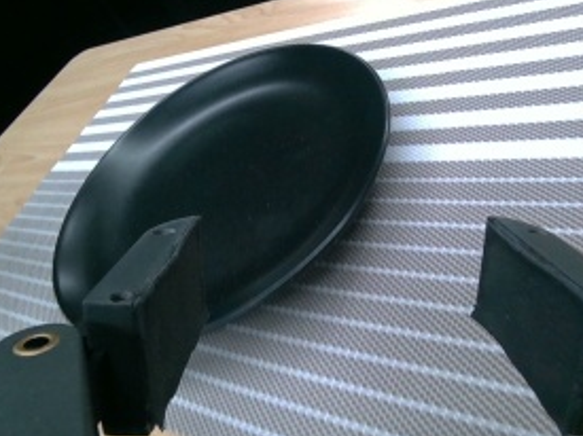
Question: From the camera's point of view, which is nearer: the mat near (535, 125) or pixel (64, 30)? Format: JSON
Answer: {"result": "mat near (535, 125)"}

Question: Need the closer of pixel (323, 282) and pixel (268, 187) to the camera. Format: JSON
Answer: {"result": "pixel (323, 282)"}

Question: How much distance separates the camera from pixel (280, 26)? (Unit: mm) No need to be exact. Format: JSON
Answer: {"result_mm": 393}

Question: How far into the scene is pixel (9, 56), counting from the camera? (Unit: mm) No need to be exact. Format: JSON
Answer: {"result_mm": 1167}

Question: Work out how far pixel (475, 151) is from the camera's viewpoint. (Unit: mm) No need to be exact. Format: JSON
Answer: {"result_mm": 215}

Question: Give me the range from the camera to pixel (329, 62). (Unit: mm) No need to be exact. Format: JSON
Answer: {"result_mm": 274}

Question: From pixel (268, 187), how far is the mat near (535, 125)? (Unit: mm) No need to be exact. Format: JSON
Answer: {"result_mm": 137}

